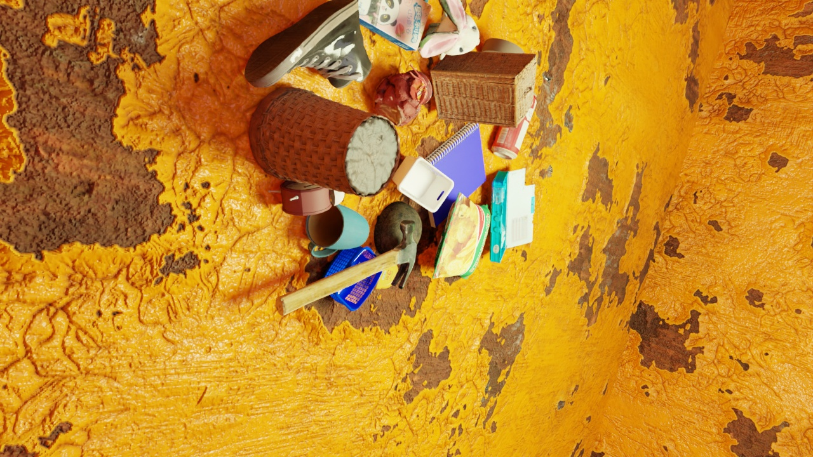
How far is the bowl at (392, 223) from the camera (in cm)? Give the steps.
Opposite edges: (393, 202), (393, 248)
True size ≈ 9.8 cm
Size in pixels = 248 - 202 = 46 px
Focal length ≈ 580 px
Distance = focal length * true size / size in pixels = 580 * 9.8 / 46 = 123.6 cm
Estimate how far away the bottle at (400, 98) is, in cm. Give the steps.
Opposite edges: (374, 96), (432, 96)
True size ≈ 10.8 cm
Size in pixels = 432 - 374 = 58 px
Distance = focal length * true size / size in pixels = 580 * 10.8 / 58 = 108.0 cm
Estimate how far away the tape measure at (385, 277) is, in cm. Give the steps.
Opposite edges: (395, 264), (384, 289)
True size ≈ 5.6 cm
Size in pixels = sqrt((395 - 384)^2 + (289 - 264)^2) = 27 px
Distance = focal length * true size / size in pixels = 580 * 5.6 / 27 = 120.3 cm
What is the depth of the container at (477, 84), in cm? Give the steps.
Opposite edges: (432, 84), (535, 84)
True size ≈ 21.0 cm
Size in pixels = 535 - 432 = 103 px
Distance = focal length * true size / size in pixels = 580 * 21.0 / 103 = 118.3 cm
